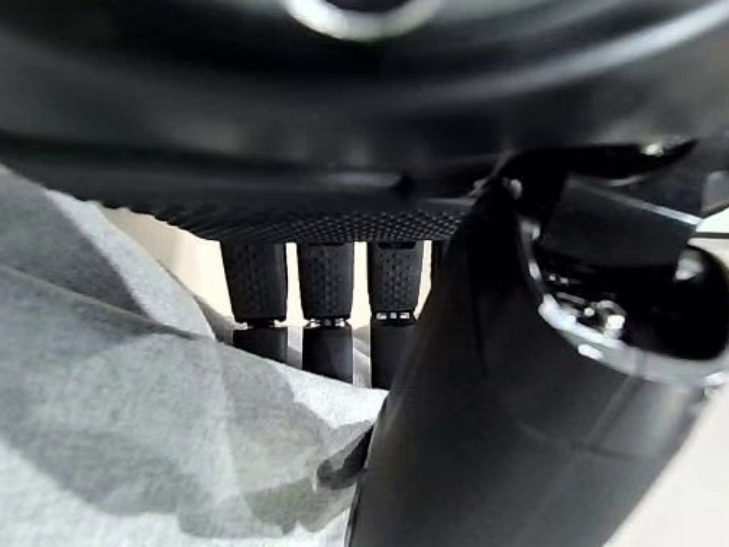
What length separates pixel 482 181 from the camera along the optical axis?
0.063 metres

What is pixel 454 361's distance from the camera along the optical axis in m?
0.063

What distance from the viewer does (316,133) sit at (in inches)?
2.14

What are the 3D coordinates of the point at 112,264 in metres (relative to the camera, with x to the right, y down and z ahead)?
(-0.064, -0.002, 0.113)

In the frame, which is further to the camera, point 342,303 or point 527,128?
point 342,303

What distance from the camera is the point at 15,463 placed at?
8.1cm

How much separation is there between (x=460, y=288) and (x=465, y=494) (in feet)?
0.103

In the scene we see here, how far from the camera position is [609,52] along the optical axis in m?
0.047

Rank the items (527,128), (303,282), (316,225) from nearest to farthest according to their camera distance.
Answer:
1. (527,128)
2. (316,225)
3. (303,282)

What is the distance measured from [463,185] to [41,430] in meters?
0.091

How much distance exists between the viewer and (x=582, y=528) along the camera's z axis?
62 millimetres

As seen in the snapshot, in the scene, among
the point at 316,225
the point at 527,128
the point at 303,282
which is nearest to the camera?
the point at 527,128

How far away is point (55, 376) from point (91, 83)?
0.067 metres

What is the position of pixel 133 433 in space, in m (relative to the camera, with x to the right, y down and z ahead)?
(-0.050, 0.035, 0.096)

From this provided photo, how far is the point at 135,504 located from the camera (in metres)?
0.092

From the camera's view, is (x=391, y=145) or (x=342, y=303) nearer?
(x=391, y=145)

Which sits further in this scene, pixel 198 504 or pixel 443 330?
pixel 198 504

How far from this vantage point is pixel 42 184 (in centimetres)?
6.5

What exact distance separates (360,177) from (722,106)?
0.149ft

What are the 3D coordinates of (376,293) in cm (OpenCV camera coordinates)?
(0.4, 0.6, 12.8)

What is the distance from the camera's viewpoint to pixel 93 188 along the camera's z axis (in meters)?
0.064

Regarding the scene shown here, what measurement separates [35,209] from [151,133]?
2.94 inches
